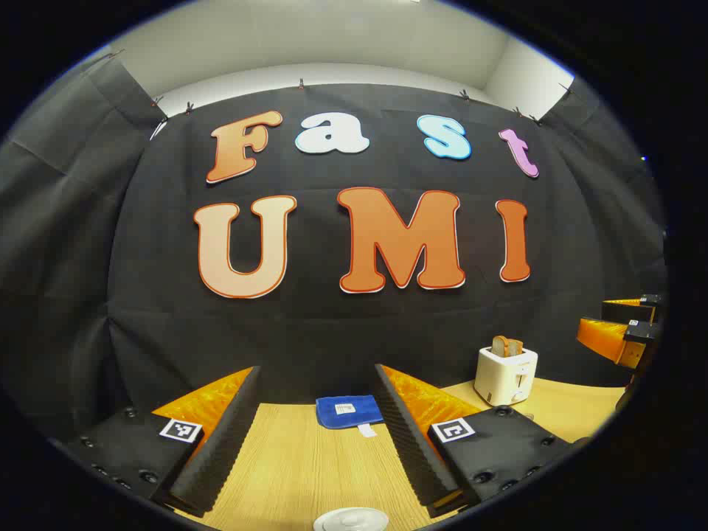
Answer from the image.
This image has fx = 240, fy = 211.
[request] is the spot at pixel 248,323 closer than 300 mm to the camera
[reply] no
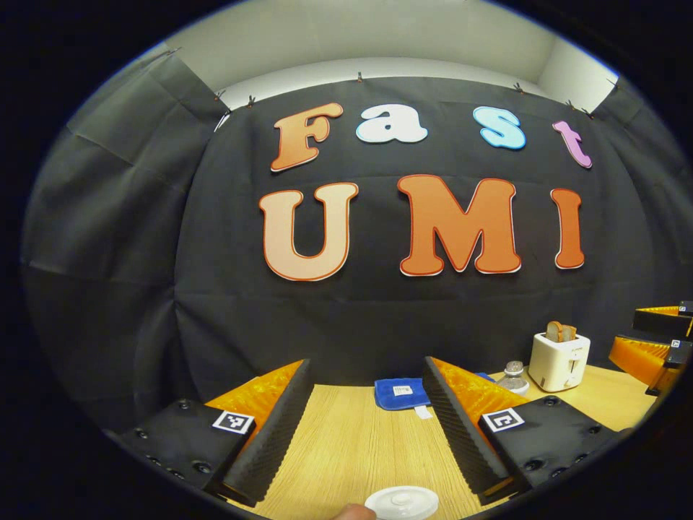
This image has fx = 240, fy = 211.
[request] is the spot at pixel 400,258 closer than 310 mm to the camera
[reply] no
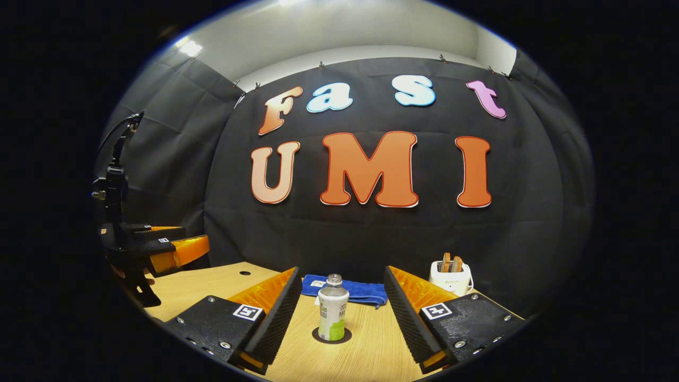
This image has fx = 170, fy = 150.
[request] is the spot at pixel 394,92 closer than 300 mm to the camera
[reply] no
